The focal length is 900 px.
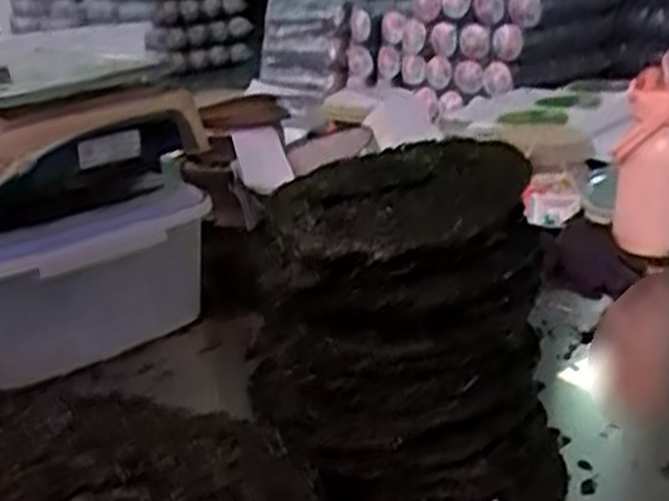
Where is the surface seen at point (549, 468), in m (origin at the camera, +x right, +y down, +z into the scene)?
(0.160, 0.163, 0.683)

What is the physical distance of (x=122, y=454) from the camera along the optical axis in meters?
0.562

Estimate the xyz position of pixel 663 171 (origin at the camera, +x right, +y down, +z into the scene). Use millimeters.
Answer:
(393, -95, 1095)

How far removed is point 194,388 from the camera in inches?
36.61

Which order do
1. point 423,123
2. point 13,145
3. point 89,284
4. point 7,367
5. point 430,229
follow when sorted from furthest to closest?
point 423,123 > point 7,367 > point 89,284 > point 13,145 > point 430,229

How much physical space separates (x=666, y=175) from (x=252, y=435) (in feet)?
2.322

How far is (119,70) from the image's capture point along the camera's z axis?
0.915 metres

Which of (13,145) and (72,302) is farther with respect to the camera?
(72,302)

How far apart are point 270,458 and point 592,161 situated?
102.9 centimetres

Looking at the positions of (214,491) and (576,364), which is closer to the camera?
(214,491)

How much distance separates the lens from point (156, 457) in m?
0.569

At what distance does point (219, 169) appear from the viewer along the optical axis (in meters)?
1.211

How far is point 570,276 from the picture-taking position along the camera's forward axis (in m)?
1.063

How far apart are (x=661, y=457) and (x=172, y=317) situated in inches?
20.60

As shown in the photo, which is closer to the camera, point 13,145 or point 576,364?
point 13,145

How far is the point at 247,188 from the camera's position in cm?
121.1

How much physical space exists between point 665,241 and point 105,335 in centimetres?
67.5

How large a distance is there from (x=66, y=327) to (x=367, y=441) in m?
0.420

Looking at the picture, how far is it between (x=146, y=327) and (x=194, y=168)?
0.297 meters

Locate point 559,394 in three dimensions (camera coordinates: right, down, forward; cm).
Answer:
(20.4, 13.1, 83.1)

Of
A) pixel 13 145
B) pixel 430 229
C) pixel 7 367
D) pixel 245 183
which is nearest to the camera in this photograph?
pixel 430 229

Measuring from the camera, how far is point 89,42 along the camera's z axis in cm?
109.9

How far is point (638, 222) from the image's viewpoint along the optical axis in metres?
1.112
